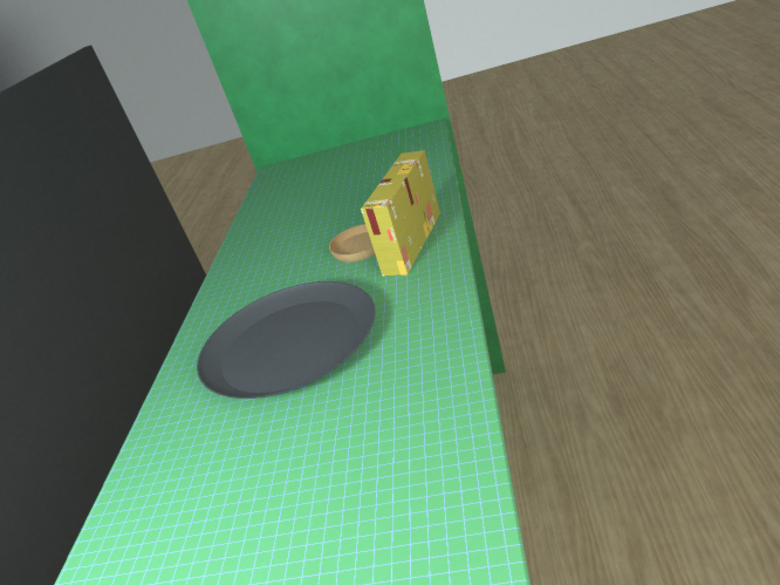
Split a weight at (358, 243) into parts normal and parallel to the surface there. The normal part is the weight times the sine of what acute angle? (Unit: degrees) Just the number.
89

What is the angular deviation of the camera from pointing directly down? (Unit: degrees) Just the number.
59

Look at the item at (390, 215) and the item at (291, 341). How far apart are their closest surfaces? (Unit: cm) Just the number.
6

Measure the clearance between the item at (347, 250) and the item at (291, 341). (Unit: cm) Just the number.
9

